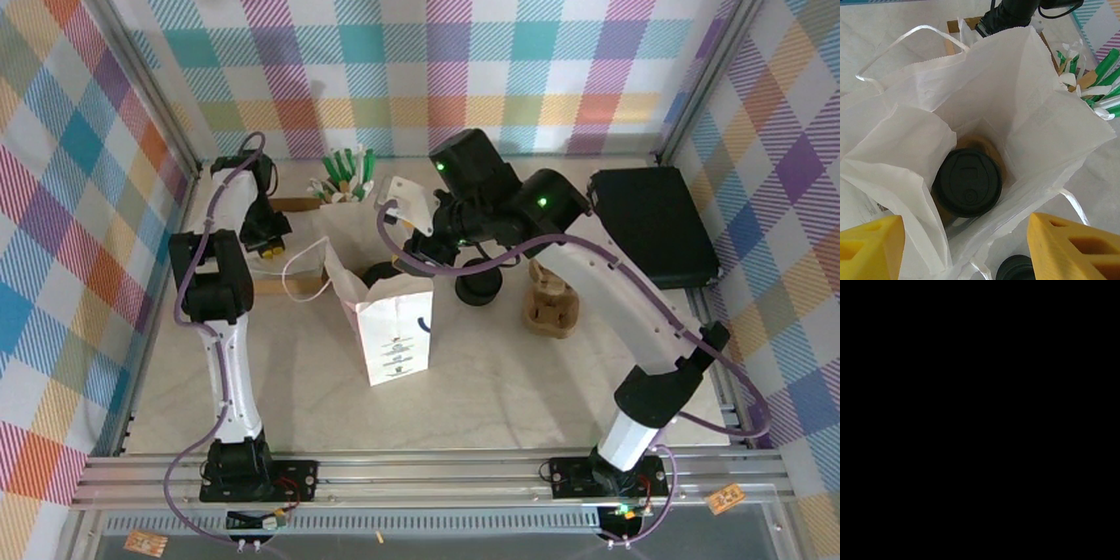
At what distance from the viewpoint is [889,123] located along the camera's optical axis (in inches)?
6.85

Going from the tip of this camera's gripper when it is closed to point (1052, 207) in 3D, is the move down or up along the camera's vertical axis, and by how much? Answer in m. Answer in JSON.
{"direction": "down", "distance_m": 0.099}

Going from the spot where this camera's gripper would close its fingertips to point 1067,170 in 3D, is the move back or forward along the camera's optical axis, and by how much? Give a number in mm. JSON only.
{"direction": "forward", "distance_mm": 81}

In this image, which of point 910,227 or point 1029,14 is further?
point 1029,14

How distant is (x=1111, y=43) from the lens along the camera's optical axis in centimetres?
59.9

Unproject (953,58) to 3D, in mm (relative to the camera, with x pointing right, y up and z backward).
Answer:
(-20, 62, -174)

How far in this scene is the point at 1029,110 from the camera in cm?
24.6

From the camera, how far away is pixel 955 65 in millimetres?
176

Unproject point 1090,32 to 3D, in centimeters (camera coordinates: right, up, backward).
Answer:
(30.2, 29.5, -64.9)

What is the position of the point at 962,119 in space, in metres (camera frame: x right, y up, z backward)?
(-0.025, 0.030, -0.327)

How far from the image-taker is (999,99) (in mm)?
295

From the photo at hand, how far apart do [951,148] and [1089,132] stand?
6.13 inches

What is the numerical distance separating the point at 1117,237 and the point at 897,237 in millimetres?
73

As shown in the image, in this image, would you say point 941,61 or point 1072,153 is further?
point 1072,153

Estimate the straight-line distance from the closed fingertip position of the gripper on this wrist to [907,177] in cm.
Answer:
10.4

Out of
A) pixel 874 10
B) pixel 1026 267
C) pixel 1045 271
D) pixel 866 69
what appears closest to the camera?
pixel 1045 271

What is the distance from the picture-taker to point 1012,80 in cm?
24.8

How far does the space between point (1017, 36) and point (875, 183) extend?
0.167 metres

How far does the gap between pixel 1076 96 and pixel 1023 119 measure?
0.305 feet

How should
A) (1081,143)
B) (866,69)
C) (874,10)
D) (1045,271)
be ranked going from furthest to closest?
(874,10), (866,69), (1081,143), (1045,271)

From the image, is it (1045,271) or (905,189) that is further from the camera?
(905,189)

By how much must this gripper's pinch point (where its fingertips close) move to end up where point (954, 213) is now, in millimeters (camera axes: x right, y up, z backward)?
(-24, -51, -176)

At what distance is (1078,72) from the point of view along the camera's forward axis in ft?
1.143

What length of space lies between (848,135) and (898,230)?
107mm

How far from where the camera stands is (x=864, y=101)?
0.160 meters

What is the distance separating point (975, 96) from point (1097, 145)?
14.7 centimetres

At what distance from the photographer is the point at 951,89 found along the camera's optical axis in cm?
19.9
